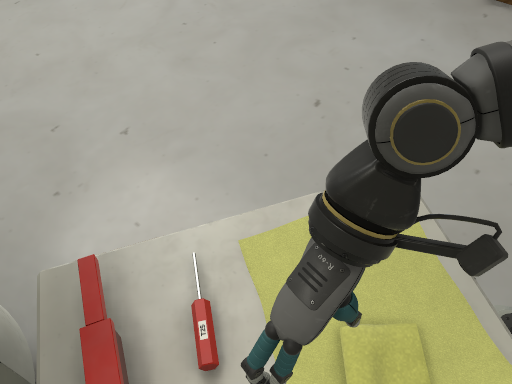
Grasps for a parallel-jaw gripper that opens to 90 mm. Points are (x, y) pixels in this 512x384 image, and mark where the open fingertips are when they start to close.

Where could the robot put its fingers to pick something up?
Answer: [[187, 339], [223, 331]]

